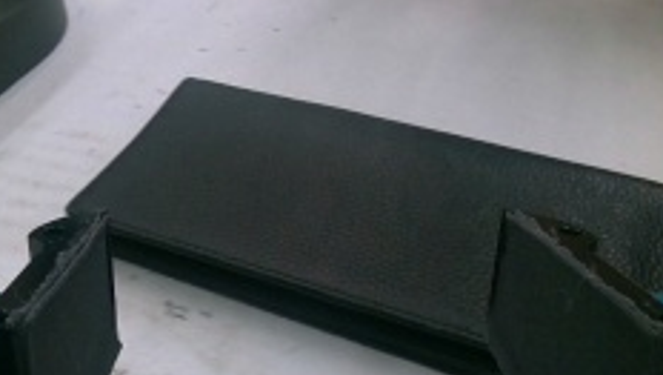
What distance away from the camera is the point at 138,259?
0.199 meters

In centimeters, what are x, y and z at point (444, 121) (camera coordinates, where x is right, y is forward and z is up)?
(4.7, 27.7, 2.7)

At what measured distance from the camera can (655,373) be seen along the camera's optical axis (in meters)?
0.075

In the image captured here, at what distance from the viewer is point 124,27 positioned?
1.069 feet

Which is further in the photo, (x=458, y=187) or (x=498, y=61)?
(x=498, y=61)

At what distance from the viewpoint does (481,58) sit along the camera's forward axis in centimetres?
31.9

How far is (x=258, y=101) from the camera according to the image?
245 millimetres

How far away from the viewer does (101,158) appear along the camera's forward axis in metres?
0.243

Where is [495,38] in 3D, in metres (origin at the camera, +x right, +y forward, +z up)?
(0.081, 0.335, 0.074)

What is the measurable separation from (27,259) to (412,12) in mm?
242

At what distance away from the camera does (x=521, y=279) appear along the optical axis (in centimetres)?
10.6

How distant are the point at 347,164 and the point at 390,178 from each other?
1.6cm

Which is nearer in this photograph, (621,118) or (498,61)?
(621,118)

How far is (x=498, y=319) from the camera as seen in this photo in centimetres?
11.8

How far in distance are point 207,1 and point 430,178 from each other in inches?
7.76

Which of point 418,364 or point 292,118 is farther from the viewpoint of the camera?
point 292,118

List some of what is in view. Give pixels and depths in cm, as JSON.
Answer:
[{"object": "flat black rectangular wallet", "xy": [387, 207], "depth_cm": 20.5}]

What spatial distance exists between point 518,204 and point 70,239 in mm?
159
